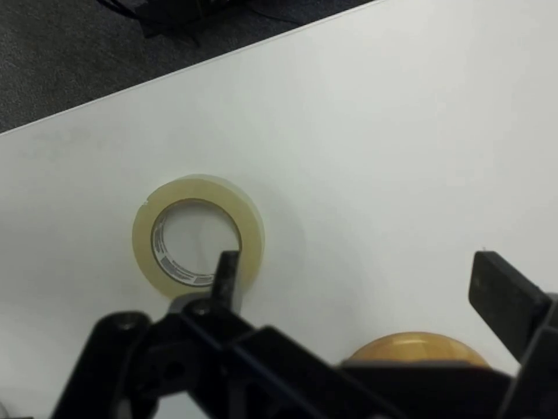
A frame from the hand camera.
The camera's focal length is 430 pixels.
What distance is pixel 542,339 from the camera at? around 95 millimetres
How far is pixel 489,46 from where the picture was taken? around 336 millimetres
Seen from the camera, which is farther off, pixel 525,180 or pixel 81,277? pixel 81,277
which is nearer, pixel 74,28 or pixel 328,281 pixel 328,281
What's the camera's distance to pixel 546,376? around 84 millimetres
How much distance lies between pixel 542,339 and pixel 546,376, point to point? around 14 millimetres
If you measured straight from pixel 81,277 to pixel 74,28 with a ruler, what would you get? around 935 millimetres
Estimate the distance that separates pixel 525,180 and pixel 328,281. around 187 millimetres
